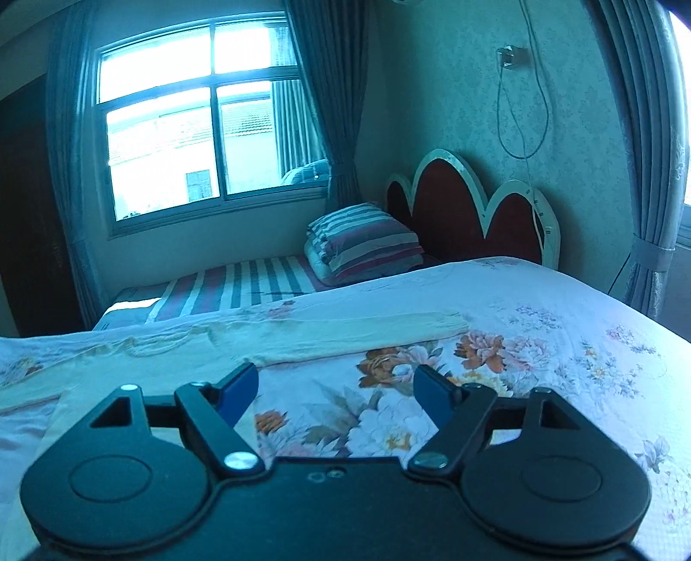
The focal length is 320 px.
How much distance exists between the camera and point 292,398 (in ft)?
1.37

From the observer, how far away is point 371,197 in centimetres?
222.2

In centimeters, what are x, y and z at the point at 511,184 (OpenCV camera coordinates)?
(68.2, -43.4, 108.8)

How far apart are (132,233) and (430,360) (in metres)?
2.13

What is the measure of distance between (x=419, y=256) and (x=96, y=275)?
82.02 inches

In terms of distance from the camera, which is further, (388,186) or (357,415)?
(388,186)

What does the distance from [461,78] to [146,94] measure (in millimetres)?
1980

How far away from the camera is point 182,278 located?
201.2cm

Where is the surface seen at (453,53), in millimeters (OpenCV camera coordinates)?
(576, -1216, 1209)

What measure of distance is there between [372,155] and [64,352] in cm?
211.8

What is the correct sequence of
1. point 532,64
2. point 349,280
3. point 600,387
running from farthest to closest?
point 349,280 → point 532,64 → point 600,387

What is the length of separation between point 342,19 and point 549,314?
91.22 inches

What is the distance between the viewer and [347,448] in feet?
1.07

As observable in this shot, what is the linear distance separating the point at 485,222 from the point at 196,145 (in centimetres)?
186.4

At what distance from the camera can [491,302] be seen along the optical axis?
61.4 cm

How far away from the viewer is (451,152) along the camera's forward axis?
1407 millimetres

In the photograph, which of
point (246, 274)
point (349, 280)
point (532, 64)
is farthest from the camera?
point (246, 274)

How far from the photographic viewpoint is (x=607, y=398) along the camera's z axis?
0.993 feet

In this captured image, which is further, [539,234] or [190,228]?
[190,228]

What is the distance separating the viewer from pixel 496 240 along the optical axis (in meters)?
1.26

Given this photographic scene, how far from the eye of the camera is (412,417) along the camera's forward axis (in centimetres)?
36.3

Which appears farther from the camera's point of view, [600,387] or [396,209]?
[396,209]

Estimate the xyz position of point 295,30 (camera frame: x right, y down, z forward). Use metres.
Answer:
(-0.288, -1.776, 1.615)
